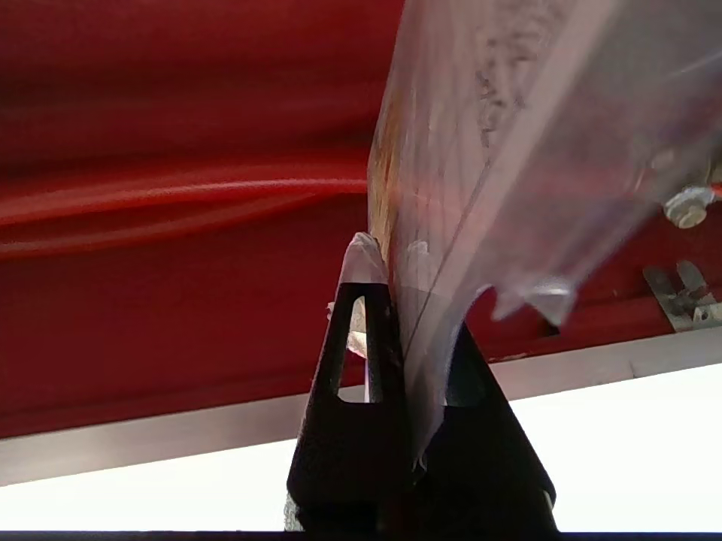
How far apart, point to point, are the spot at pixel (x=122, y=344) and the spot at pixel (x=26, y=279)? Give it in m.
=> 0.066m
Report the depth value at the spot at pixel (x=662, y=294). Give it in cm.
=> 31.5cm
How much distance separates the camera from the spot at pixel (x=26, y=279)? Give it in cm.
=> 26.2cm
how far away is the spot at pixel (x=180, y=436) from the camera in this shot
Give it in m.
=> 0.217m
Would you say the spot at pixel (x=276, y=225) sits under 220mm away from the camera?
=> no
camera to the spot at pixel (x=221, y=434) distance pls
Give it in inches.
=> 8.7in
